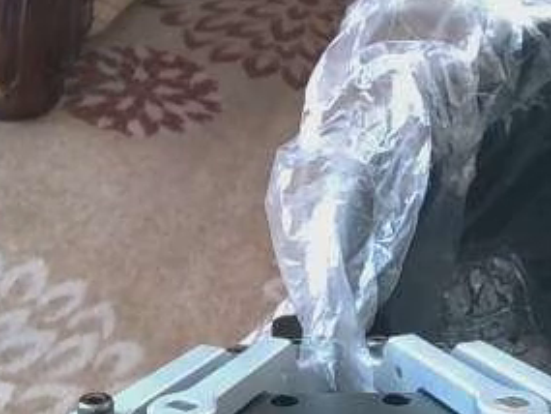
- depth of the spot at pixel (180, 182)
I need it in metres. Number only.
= 0.897
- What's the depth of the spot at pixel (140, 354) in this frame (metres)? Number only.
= 0.708
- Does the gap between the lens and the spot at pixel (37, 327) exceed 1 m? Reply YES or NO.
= NO.
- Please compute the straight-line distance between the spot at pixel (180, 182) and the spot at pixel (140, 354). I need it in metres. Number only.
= 0.250
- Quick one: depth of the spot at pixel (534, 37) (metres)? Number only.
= 0.205
